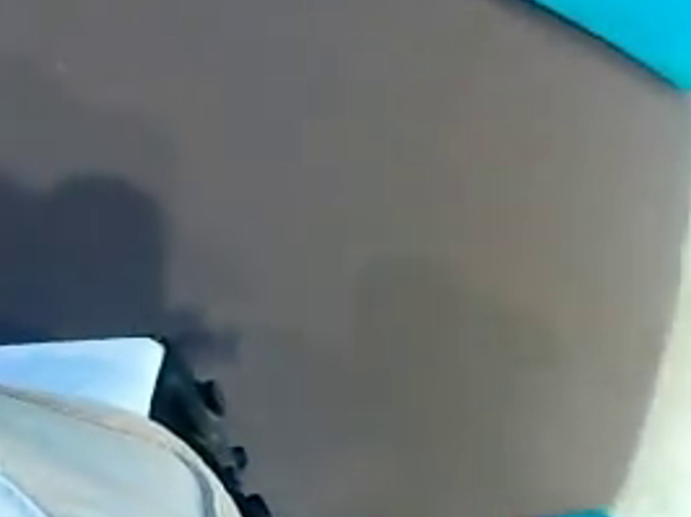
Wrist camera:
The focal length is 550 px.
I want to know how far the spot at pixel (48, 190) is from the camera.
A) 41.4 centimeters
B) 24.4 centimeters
B) 24.4 centimeters
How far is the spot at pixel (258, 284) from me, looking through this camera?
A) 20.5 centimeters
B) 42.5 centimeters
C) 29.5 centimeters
C) 29.5 centimeters
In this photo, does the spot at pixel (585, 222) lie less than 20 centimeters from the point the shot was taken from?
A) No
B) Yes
A) No
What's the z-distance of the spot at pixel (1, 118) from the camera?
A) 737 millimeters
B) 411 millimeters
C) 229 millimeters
C) 229 millimeters
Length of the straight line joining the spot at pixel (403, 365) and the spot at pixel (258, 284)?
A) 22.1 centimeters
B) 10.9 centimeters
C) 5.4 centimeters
B) 10.9 centimeters
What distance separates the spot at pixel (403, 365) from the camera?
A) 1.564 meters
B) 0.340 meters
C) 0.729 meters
B) 0.340 meters
